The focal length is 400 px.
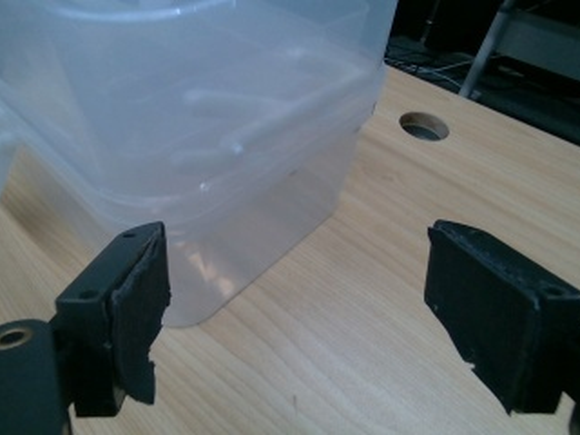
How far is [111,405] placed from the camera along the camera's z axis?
66 millimetres

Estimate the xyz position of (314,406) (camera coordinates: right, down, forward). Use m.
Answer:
(0.013, 0.101, 0.212)

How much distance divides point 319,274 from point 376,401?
3.32 inches

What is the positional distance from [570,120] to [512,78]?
0.326m

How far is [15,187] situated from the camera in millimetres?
290

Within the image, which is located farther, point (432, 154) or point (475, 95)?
point (475, 95)

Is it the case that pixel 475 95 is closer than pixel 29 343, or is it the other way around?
pixel 29 343

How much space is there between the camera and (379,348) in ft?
0.781

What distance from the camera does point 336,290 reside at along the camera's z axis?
26.1 cm

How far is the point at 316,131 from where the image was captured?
0.704 ft

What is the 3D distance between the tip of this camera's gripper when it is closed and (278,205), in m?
0.128

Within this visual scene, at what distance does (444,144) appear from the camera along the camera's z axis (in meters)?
0.385

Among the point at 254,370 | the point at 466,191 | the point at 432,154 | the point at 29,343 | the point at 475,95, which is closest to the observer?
the point at 29,343

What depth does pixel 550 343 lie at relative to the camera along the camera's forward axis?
2.71 inches

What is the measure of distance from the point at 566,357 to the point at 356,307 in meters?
0.188

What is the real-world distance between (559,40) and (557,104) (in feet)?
1.517

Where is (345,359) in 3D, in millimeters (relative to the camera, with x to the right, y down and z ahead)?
(32, 83, 231)

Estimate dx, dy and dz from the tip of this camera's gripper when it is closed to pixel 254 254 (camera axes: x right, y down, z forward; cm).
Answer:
(-2.4, 1.7, 13.2)

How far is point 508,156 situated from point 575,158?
0.226 feet

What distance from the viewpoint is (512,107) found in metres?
1.709

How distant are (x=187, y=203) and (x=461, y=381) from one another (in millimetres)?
184

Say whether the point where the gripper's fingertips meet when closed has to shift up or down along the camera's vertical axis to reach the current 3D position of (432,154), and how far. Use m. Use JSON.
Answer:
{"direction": "up", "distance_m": 0.064}

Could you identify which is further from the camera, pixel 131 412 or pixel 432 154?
pixel 432 154

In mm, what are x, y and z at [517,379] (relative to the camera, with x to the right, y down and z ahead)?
(40, 29, 72)

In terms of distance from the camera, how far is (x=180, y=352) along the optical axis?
221mm

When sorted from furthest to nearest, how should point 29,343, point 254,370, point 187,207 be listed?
point 254,370 → point 187,207 → point 29,343

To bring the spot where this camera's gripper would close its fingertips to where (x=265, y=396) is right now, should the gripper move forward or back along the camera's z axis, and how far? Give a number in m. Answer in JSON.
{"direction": "forward", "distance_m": 0.099}
